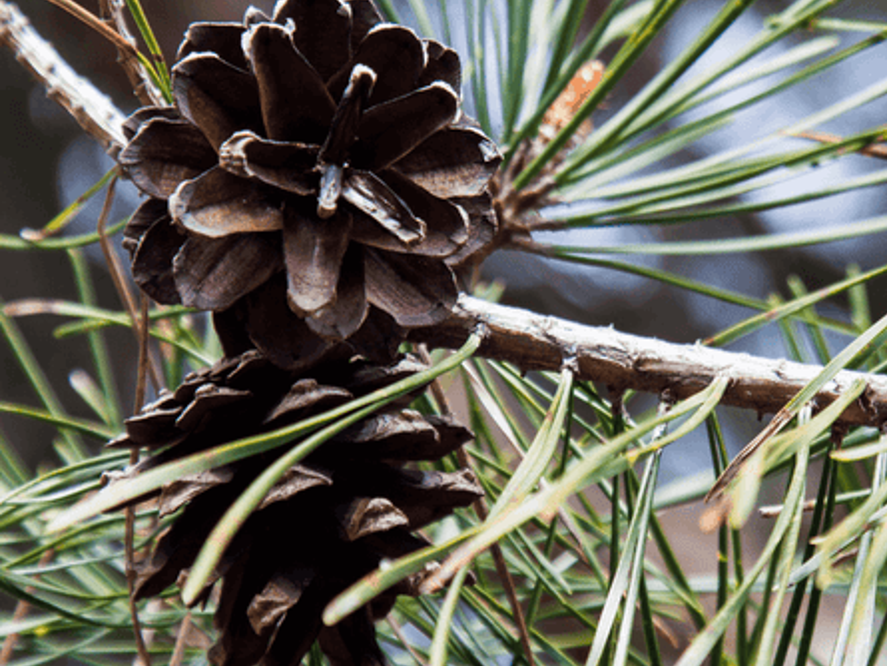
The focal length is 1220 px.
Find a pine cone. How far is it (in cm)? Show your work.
Position in the image: (307, 176)
Endpoints: (128, 232), (475, 124)
Size in the image = sqrt((475 - 128)^2 + (232 - 124)^2) = 363 px
Real size: about 4.3 cm
Depth = focal length * real size / size in the image = 1220 * 4.3 / 363 = 14.5 cm
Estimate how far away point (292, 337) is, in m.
0.143
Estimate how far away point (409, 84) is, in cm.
15.0
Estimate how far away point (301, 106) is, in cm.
14.6
